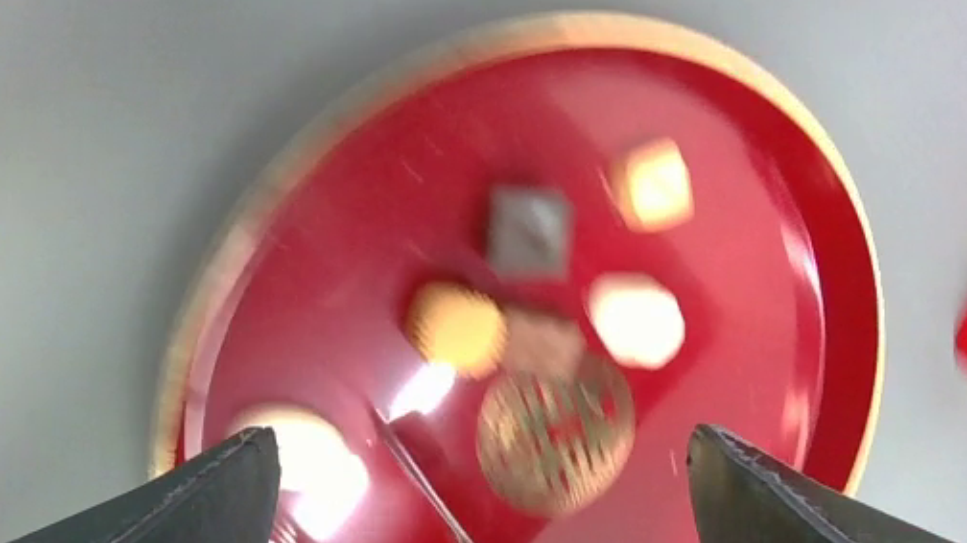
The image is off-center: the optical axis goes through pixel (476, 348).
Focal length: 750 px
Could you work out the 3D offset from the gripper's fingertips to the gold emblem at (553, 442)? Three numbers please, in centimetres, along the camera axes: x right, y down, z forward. (3.0, 1.9, 15.5)
